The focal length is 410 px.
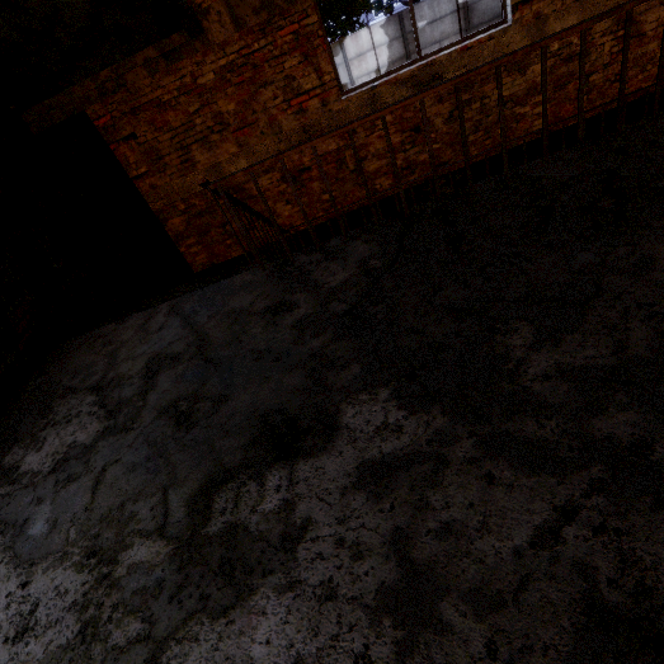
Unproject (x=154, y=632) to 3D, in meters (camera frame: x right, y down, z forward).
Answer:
(-0.71, 1.19, 1.59)

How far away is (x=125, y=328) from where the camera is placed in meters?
3.53

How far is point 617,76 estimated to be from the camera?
6.62 meters

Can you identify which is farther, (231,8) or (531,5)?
(531,5)

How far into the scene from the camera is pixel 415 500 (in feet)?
5.38

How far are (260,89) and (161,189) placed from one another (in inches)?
92.6

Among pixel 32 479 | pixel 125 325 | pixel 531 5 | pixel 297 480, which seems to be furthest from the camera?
pixel 531 5

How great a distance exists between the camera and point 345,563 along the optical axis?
1557 mm

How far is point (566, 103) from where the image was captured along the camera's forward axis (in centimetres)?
678

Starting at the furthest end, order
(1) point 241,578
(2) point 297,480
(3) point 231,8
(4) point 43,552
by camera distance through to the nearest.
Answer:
(3) point 231,8 → (4) point 43,552 → (2) point 297,480 → (1) point 241,578

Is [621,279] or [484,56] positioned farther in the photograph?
[484,56]

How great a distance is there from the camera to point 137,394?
2762 millimetres

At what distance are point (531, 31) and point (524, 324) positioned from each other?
6.22 meters

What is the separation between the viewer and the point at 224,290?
3.41 metres

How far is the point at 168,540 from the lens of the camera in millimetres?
1870

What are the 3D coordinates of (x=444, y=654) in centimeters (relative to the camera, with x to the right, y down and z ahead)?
(34, 99, 128)

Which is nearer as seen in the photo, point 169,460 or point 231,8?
point 169,460

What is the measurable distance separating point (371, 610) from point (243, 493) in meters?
0.77

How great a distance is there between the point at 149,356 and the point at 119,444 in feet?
2.65

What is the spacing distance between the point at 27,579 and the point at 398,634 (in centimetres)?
186

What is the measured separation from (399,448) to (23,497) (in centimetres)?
232

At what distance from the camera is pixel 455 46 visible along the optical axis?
6150 millimetres

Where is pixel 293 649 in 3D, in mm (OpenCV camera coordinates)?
(-137, 1091, 1411)
